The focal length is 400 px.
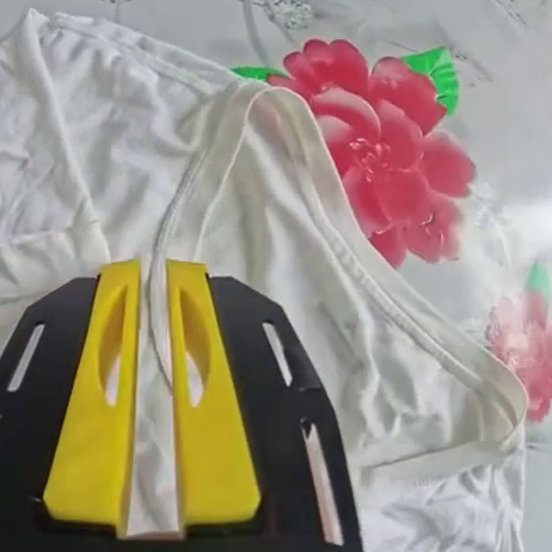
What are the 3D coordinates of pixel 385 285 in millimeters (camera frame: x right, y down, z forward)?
(61, 5, 223)

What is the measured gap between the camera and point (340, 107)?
242 millimetres

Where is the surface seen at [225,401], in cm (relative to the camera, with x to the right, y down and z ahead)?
(-0.9, 2.5, 7.7)

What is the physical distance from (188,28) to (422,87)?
0.16m

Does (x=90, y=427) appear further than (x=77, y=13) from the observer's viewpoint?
No

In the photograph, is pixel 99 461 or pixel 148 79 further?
pixel 148 79

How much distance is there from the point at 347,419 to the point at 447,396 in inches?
2.48

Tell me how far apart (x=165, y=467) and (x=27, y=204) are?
16.3 cm

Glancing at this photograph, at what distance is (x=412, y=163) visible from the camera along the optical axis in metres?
0.24

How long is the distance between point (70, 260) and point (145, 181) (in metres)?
0.06

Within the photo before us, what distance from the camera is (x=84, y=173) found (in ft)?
0.65

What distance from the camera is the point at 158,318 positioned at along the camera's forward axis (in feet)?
0.65

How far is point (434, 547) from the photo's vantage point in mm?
209

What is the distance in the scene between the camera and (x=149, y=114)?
21.1cm

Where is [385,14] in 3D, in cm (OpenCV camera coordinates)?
(9.7, -18.9, 26.7)

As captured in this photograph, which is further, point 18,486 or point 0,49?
point 0,49

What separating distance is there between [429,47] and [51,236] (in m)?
0.29

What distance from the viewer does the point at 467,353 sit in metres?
0.23

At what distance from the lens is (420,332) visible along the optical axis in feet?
0.73

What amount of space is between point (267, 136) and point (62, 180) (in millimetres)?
119

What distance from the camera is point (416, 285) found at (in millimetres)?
231
